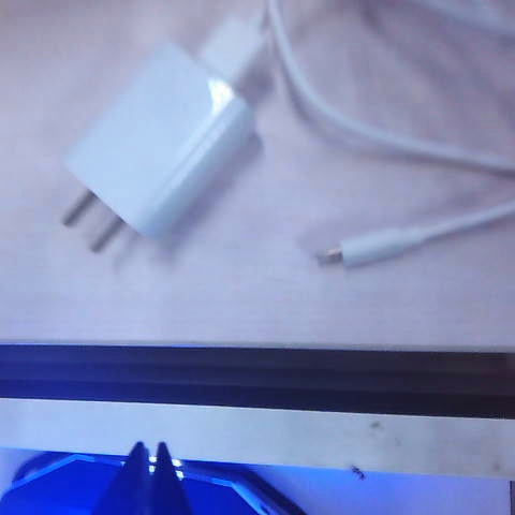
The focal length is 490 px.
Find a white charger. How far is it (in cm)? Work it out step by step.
Position in the image: (153, 150)
Opposite edges: (106, 204), (259, 30)
Size in the image = sqrt((259 - 106)**2 + (204 - 30)**2) = 232 px
Actual size ~ 6.6 cm
Distance from the camera = focal length * actual size / size in the image = 490 * 6.6 / 232 = 13.9 cm
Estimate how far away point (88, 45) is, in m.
0.169
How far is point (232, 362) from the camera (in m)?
0.160
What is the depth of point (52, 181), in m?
0.169
